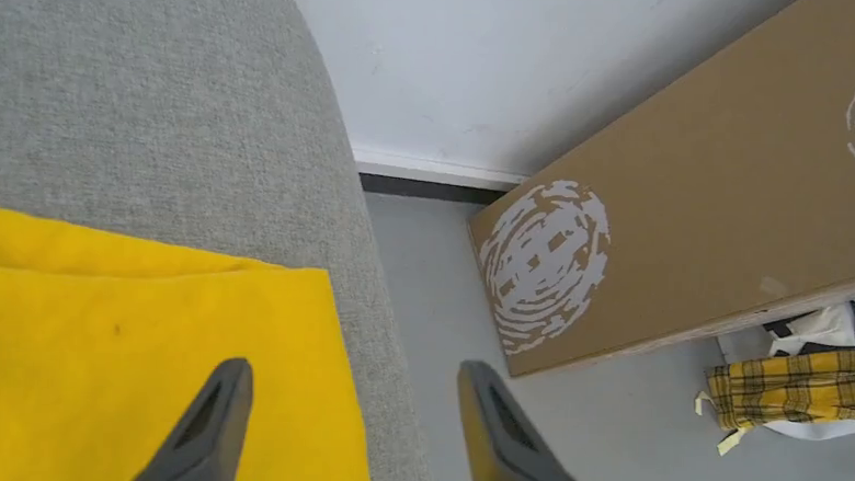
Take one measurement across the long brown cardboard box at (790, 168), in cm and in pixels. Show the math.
Real size ≈ 25.4 cm
Edges: (751, 30), (828, 302)
Size in pixels = √((828 − 751)² + (302 − 30)²) = 283 px
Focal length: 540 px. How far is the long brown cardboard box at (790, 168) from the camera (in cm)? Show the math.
Depth = focal length × real size / size in pixels = 540 × 25.4 / 283 = 48.5 cm
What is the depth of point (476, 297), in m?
0.749
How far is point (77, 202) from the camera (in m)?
0.174
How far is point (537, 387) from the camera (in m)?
0.767
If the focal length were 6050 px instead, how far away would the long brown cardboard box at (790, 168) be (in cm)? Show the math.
Depth = focal length × real size / size in pixels = 6050 × 25.4 / 283 = 543.0 cm
